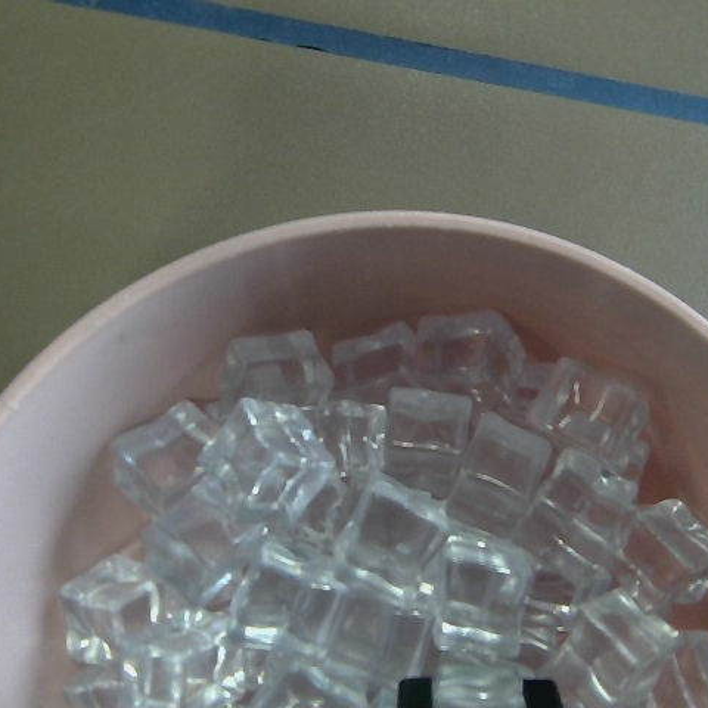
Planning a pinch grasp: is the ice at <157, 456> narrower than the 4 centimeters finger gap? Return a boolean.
True
